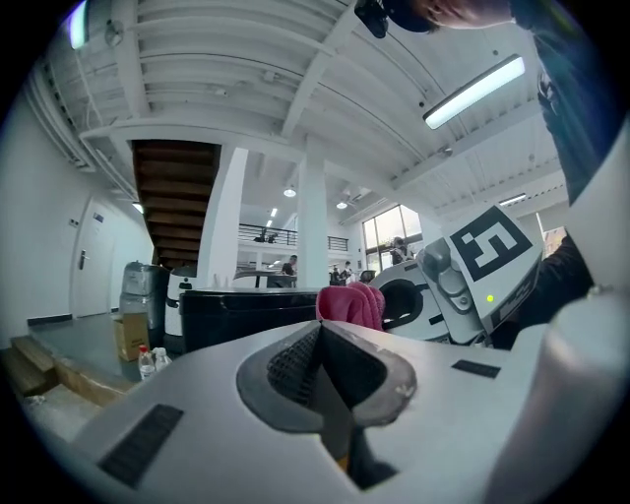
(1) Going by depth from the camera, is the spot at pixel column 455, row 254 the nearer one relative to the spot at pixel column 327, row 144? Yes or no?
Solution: yes
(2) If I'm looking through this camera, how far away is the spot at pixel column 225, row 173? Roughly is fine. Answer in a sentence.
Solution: The camera depth at the spot at pixel column 225, row 173 is 1.3 meters.
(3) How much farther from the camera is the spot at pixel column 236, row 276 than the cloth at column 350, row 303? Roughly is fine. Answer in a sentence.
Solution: Relative to the camera, the spot at pixel column 236, row 276 is deeper than the cloth at column 350, row 303 by 1.3 meters.
